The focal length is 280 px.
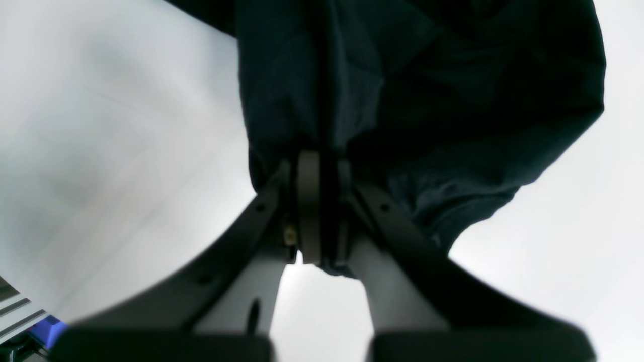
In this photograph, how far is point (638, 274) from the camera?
244 mm

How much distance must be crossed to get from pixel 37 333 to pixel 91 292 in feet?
0.68

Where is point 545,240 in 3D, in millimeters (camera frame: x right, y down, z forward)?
(193, 51, 238)

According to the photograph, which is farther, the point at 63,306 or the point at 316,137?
the point at 63,306

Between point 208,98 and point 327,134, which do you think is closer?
point 327,134

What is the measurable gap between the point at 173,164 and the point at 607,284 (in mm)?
386

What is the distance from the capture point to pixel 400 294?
6.3cm

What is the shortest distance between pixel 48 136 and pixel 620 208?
480 mm

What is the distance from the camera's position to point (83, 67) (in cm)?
20.8

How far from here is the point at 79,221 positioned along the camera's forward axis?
0.692 ft

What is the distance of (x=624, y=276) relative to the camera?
243 mm

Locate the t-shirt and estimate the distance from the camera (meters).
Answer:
[427,75], 0.169 meters

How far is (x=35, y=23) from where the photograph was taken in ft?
0.67

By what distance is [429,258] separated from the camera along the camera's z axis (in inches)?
2.52

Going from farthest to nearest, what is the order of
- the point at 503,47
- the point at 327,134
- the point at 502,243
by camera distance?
1. the point at 502,243
2. the point at 503,47
3. the point at 327,134

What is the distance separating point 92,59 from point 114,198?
0.11 m

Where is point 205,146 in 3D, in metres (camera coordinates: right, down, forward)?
(-0.092, -0.027, 0.216)

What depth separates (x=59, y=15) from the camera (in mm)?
206
